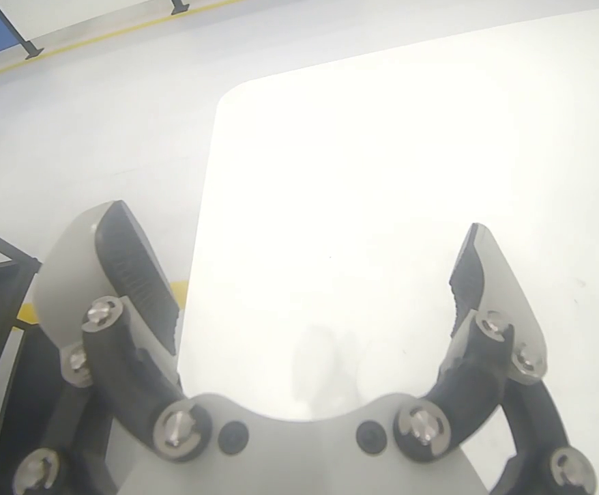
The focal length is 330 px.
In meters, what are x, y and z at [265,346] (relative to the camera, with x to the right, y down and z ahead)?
(-0.027, 0.078, 0.268)

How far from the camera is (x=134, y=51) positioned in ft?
7.79

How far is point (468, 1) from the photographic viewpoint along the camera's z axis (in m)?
1.75

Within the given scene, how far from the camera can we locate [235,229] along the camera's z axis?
0.34 meters

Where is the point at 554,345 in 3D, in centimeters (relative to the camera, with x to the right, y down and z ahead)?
(17.0, 6.6, 21.3)

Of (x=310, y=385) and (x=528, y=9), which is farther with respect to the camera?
(x=528, y=9)

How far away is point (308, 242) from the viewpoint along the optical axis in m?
0.31

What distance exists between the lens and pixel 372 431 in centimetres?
6.5

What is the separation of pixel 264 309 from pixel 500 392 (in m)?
0.22

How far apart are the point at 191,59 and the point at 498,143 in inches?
92.28

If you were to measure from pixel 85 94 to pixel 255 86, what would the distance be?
2415mm

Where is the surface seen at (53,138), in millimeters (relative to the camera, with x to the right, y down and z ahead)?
(-1566, -682, 2002)

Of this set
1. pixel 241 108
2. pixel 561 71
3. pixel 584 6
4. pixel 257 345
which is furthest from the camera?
pixel 584 6

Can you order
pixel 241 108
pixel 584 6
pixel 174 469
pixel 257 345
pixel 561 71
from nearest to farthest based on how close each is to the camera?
1. pixel 174 469
2. pixel 257 345
3. pixel 561 71
4. pixel 241 108
5. pixel 584 6

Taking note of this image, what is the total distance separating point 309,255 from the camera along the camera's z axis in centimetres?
29.8

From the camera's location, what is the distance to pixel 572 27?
0.36 metres

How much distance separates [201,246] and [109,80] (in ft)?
8.37

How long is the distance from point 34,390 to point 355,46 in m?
2.06

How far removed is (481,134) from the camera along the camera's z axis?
317 mm

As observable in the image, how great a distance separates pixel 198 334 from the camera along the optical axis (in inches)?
11.44

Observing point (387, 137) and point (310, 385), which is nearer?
point (310, 385)

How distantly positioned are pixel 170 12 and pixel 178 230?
2.40m
